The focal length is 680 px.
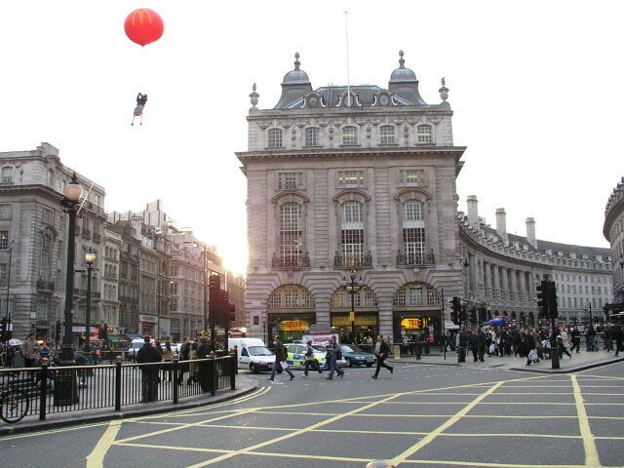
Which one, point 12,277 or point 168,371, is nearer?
point 168,371

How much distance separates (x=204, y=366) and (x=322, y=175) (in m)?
41.5

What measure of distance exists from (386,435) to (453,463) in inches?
101

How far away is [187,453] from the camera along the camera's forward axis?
9.86 meters

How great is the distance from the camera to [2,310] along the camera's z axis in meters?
62.9

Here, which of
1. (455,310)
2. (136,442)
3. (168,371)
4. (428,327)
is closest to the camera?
(136,442)

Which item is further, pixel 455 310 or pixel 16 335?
pixel 16 335

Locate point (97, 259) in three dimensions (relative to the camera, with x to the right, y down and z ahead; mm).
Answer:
(-24221, 2911, 76750)

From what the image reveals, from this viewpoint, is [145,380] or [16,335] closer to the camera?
[145,380]

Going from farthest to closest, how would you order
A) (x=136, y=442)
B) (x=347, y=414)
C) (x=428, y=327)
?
(x=428, y=327), (x=347, y=414), (x=136, y=442)

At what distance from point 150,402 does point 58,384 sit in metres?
2.44

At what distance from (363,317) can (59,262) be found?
107 feet

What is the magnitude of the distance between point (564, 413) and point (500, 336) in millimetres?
28791

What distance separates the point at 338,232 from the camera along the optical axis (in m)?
58.9

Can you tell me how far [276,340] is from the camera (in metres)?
27.4

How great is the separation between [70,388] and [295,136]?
154ft

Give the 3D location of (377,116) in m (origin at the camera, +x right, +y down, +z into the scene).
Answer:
(5.81, -10.38, 60.19)

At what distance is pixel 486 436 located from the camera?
1080 centimetres

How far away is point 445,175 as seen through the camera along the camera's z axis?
59125mm

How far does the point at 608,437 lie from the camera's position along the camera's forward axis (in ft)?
34.1

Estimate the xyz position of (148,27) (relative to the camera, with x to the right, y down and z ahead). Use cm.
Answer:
(-348, -440, 1452)

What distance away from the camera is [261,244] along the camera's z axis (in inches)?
2329

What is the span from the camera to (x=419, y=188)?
58.9 metres
